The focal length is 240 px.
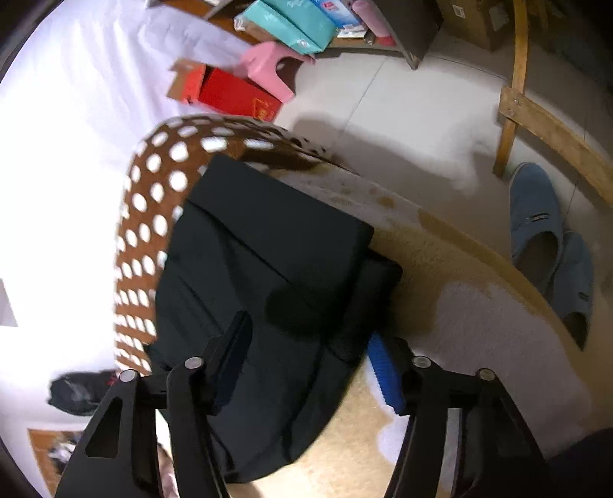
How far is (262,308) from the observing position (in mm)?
128

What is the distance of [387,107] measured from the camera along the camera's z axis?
48.2 cm

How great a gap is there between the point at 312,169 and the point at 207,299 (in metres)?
0.136

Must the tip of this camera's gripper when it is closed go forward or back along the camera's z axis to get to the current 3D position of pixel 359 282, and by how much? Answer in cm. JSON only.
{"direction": "back", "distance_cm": 2.5}

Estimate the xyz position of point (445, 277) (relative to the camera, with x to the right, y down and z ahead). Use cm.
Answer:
(7.5, 1.1, 10.9)

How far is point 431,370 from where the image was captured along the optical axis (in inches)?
2.58

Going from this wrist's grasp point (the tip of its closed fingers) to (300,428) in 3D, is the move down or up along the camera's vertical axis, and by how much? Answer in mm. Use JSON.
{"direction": "down", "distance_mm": 73}

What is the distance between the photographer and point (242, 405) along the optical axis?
0.144m

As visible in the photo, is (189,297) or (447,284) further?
(189,297)

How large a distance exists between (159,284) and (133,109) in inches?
33.15

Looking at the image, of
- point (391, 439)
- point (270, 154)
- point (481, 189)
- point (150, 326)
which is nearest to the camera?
point (391, 439)

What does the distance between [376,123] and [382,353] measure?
577 millimetres

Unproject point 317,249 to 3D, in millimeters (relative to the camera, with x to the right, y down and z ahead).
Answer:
(6, -4, 116)

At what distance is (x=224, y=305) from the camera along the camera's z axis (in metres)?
0.145

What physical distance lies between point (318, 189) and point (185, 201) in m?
0.108

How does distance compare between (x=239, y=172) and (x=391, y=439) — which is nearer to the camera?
(x=391, y=439)

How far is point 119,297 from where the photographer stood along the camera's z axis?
34.9 centimetres

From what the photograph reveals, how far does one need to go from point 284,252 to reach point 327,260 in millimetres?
26

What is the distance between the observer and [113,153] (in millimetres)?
622

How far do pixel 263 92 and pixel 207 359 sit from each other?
82.7cm

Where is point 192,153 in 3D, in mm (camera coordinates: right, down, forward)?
(-122, -113, 218)

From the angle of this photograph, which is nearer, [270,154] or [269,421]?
[269,421]

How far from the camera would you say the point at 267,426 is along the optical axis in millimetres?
130

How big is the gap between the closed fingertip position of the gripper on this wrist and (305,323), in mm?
16

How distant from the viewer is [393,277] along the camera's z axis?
0.101 metres

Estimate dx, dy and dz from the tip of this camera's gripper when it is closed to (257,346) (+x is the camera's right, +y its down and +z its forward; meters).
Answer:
(-0.029, 0.017, 0.001)

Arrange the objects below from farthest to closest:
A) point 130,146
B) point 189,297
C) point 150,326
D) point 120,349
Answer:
1. point 130,146
2. point 120,349
3. point 150,326
4. point 189,297
